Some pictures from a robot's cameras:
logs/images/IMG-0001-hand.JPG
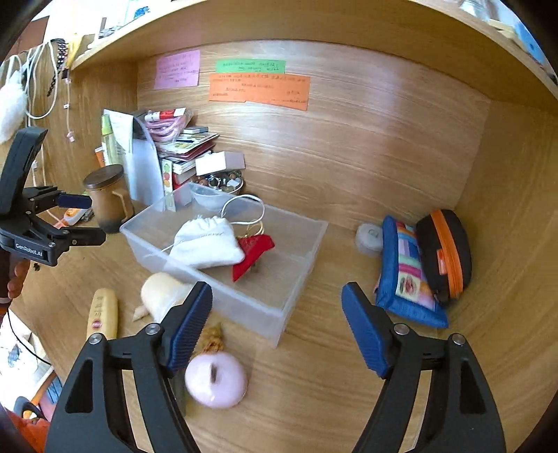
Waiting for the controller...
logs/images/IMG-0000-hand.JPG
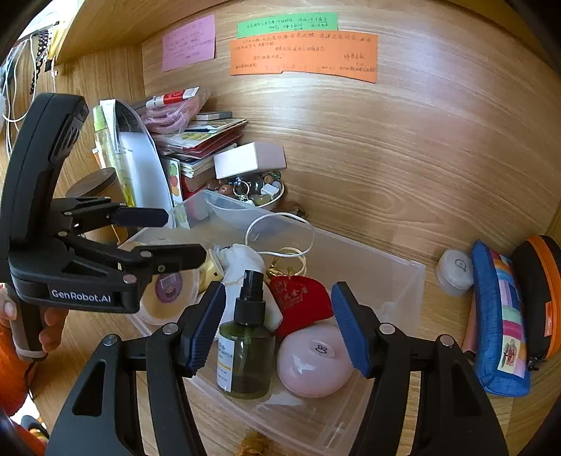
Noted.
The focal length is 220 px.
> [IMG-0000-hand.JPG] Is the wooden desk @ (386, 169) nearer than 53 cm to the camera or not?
Yes
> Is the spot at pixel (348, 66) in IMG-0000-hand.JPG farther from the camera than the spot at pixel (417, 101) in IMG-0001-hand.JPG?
No
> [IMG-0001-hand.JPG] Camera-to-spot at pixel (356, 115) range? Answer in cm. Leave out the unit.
30.2
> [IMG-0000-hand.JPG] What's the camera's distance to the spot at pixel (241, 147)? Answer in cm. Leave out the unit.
24.7
